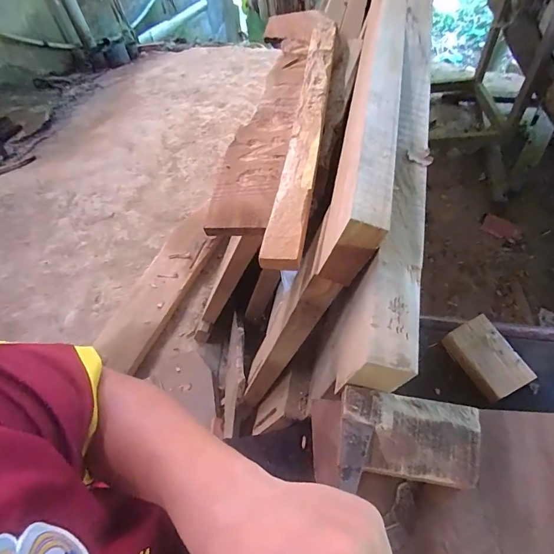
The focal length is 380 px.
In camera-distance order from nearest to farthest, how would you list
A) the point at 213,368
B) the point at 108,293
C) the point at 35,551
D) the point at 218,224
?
the point at 35,551 → the point at 218,224 → the point at 213,368 → the point at 108,293

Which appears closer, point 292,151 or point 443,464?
point 443,464

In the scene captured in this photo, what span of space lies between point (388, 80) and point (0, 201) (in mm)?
1683

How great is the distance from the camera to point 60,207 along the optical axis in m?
1.477

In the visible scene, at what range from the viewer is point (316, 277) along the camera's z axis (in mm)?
372

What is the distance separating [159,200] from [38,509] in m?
1.374

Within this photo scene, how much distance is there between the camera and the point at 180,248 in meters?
1.272

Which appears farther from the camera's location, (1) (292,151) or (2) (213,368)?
(2) (213,368)

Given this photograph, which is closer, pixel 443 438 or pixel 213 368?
pixel 443 438

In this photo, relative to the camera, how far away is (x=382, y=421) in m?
0.299

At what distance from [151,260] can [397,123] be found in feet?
3.681

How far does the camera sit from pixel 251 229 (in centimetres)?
45.3

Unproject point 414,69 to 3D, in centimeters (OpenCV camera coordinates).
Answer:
(16.3, -24.6, 44.6)

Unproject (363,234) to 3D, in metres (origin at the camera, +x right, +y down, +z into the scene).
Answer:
(0.071, -0.035, 0.305)

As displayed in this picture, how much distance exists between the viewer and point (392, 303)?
29.1 cm

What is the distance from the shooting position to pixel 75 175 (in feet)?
5.320

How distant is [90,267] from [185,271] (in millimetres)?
390

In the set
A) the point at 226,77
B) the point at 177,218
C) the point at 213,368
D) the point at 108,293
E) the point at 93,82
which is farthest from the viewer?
the point at 93,82

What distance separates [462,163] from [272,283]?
1.036 metres

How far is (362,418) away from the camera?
0.989 feet

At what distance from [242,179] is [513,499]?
17.12 inches

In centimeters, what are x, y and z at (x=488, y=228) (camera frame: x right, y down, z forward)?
(70.9, -16.1, 126.0)

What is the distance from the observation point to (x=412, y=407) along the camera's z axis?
0.996 ft
